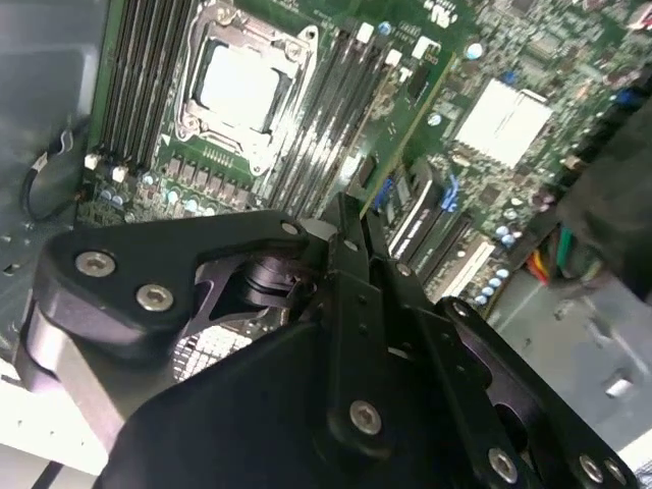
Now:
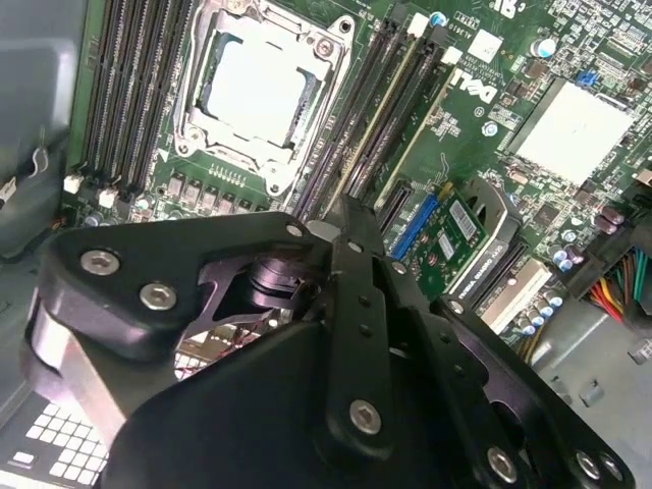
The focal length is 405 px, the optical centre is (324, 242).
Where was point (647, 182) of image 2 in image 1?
[571, 167]
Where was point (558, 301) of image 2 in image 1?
[504, 272]
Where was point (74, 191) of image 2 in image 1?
[93, 167]
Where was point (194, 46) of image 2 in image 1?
[190, 49]
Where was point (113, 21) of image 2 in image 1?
[127, 30]
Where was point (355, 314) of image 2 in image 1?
on the gripper
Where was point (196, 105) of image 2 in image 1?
[191, 97]
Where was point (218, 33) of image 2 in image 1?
[209, 39]
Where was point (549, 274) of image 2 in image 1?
[492, 247]
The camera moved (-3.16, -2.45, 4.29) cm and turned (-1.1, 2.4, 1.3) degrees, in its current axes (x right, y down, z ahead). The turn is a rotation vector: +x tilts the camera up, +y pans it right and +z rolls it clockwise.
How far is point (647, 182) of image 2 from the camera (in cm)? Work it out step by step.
Match in image 1: (571, 167)
Lens distortion: small
With the camera's turn undone = (571, 167) rotated by (1.1, -2.4, -1.3) degrees = (547, 156)
Parallax in x = 547 - 647 = -100 px
Pixels from centre = 547 - 324 = 223 px
Depth = (focal length * move right - pixels from centre * move ahead) / parallax = (405 * (-3.16) - 223 * 4.29) / (-100) = (-1279.8 - 956.67) / (-100) = -2236.47 / (-100) = 22.4 cm
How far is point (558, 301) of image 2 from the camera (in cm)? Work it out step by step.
Match in image 1: (504, 272)
Lens distortion: small
With the camera's turn undone = (504, 272) rotated by (1.1, -2.4, -1.3) degrees = (484, 260)
Parallax in x = 484 - 558 = -74 px
Pixels from centre = 484 - 324 = 160 px
Depth = (focal length * move right - pixels from centre * move ahead) / parallax = (405 * (-3.16) - 160 * 4.29) / (-74) = (-1279.8 - 686.4) / (-74) = -1966.2 / (-74) = 26.6 cm
